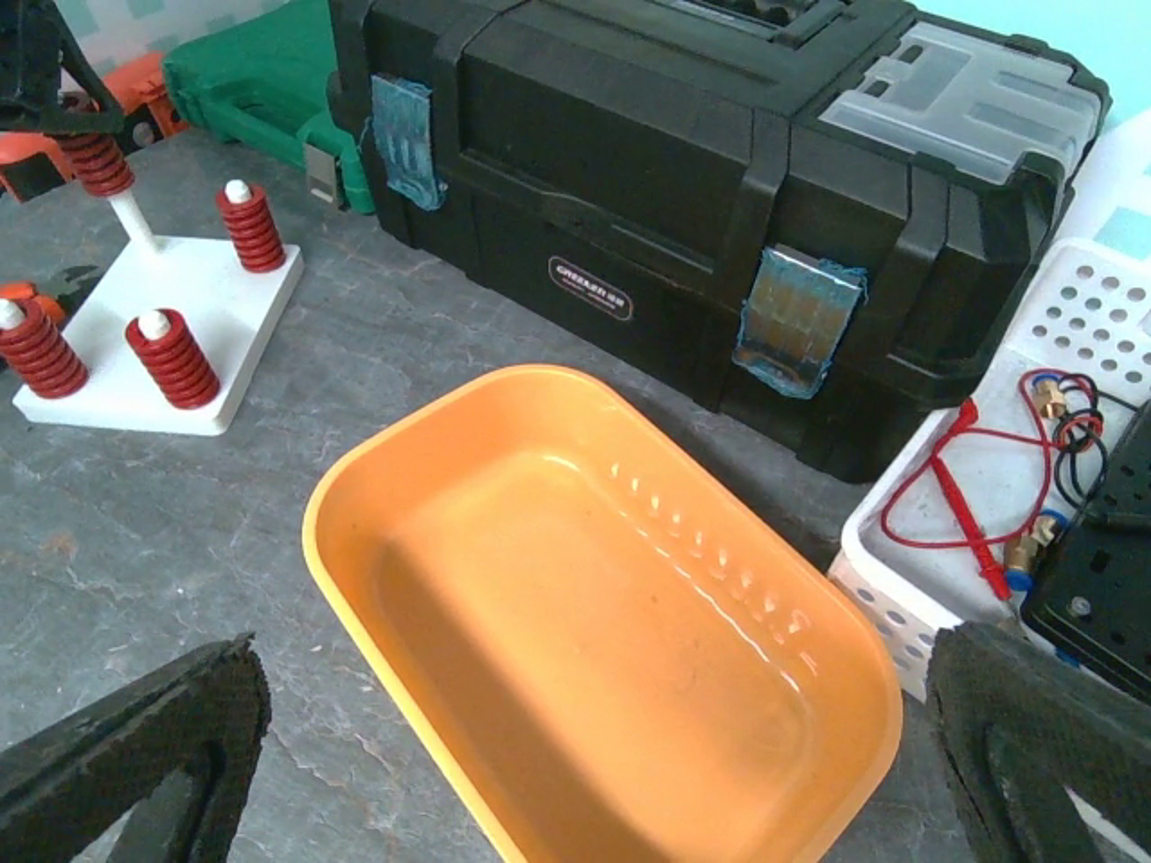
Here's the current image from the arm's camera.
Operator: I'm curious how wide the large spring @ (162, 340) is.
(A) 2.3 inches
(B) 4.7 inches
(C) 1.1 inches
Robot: C
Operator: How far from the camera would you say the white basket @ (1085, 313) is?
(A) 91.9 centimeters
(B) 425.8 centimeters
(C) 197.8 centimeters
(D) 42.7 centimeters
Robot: D
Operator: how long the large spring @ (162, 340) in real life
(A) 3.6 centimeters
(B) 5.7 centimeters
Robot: B
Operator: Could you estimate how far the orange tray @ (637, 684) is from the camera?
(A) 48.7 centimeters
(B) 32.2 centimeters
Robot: B
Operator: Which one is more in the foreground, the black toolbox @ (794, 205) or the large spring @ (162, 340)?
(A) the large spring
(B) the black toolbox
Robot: B
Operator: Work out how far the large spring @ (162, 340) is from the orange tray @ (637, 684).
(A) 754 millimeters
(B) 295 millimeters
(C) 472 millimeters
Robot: B
